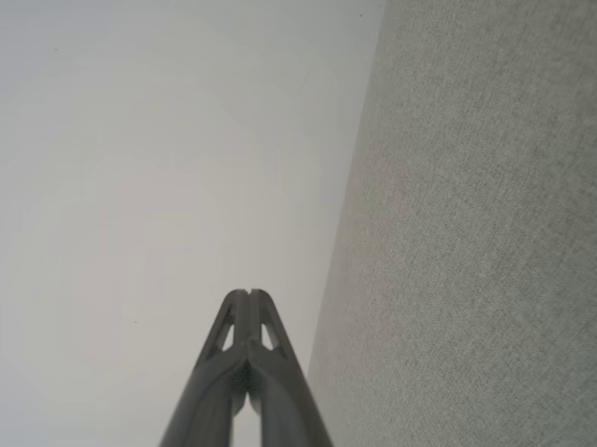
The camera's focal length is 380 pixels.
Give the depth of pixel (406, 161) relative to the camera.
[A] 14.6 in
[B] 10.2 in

B

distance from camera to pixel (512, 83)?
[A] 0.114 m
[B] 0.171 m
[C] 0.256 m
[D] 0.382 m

B

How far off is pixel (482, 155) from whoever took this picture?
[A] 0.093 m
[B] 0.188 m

B

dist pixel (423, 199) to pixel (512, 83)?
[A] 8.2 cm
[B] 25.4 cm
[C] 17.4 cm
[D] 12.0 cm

A

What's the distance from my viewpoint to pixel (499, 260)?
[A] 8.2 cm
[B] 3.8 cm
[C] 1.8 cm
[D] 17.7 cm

D

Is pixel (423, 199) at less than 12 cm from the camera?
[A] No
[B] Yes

A

